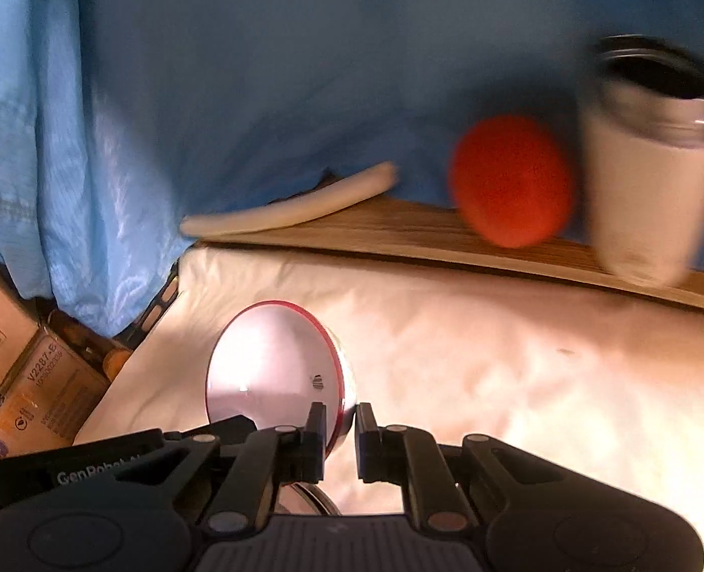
At what distance from the camera does the surface at column 408, row 386 appear? 243 millimeters
More than 100 millimeters between the camera and the orange ball located at column 511, row 179? Answer yes or no. yes
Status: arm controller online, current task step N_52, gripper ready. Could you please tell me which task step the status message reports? Task step N_52.
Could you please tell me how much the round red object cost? Sorry, the photo can't show that.
Checking: how far is the surface at column 408, row 386 from the orange ball located at column 511, row 179? 148 millimeters
How far does the camera sit from the wooden ledge located at column 385, row 235? 247 millimeters
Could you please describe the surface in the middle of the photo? It is a pale, cream-coloured surface that looks slightly wrinkled, like a sheet of cloth or paper.
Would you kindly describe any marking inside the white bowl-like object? There is a small dark mark on its white inner surface.
